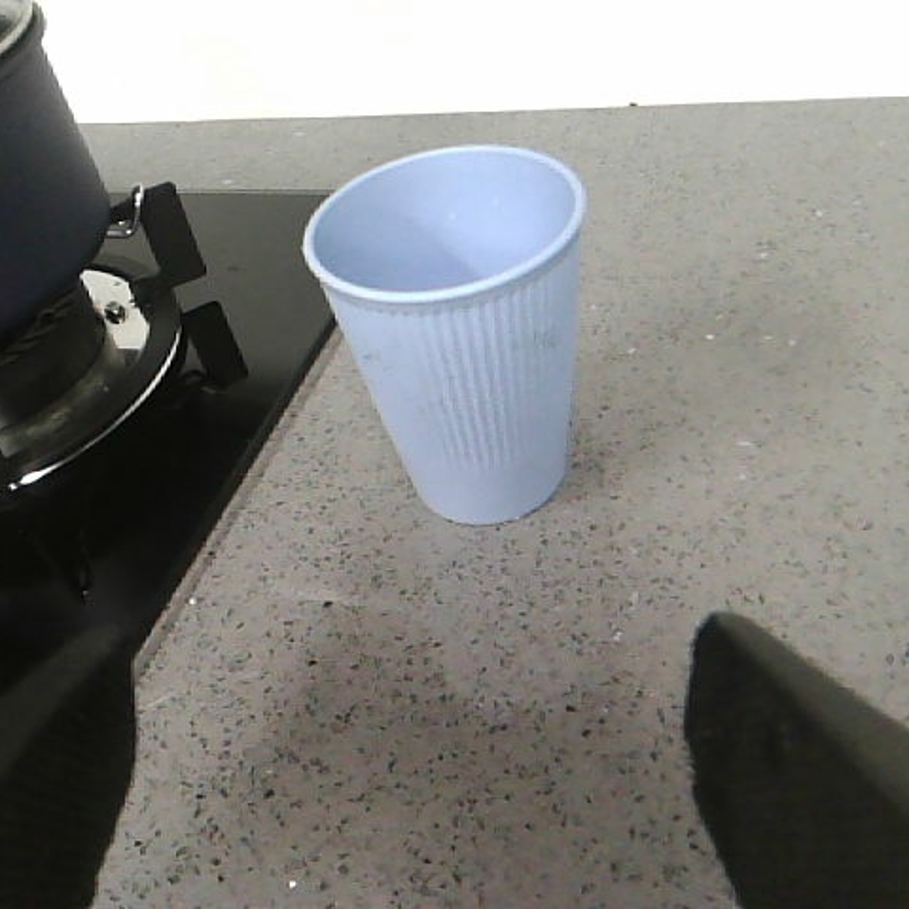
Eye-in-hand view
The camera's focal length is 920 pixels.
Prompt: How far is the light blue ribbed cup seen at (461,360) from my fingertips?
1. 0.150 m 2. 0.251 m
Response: 1.

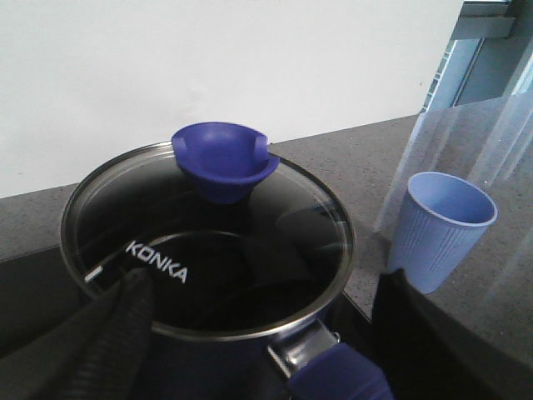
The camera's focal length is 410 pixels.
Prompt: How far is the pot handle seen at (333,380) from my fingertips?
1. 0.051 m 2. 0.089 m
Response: 2.

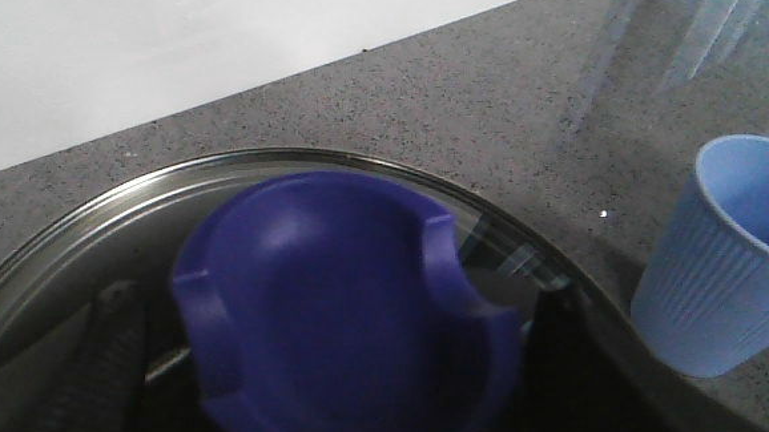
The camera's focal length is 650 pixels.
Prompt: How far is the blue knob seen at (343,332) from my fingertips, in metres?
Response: 0.005 m.

